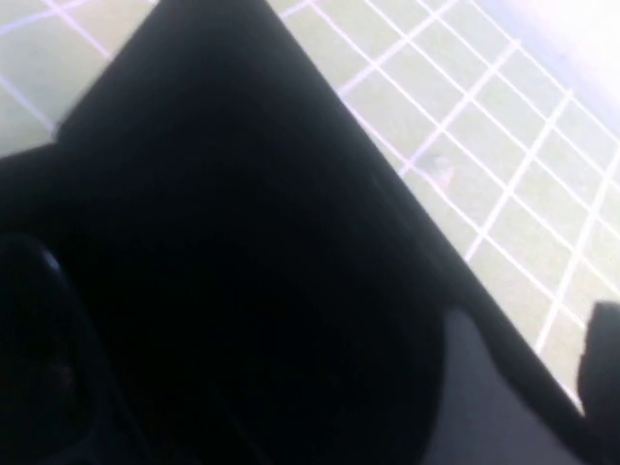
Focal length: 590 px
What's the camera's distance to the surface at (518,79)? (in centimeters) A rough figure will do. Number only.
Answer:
39
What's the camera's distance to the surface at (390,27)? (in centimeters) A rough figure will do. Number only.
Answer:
36
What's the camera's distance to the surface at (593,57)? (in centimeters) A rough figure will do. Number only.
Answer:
42
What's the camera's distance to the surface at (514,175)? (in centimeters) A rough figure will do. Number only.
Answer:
33
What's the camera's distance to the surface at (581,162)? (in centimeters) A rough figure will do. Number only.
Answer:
37
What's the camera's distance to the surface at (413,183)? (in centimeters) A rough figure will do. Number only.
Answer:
29
